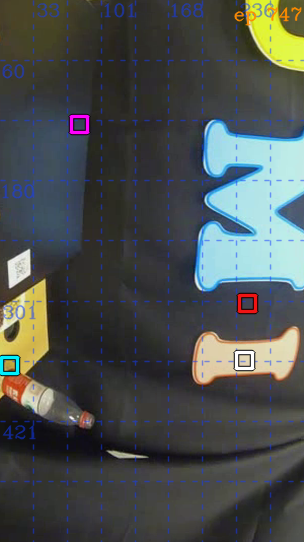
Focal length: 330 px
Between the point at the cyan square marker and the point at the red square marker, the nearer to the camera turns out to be the point at the cyan square marker.
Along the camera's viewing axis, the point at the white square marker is 835 millimeters out.
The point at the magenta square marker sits 351 millimeters from the camera.
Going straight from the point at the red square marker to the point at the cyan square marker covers 603 millimeters.
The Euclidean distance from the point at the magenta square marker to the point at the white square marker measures 744 millimeters.
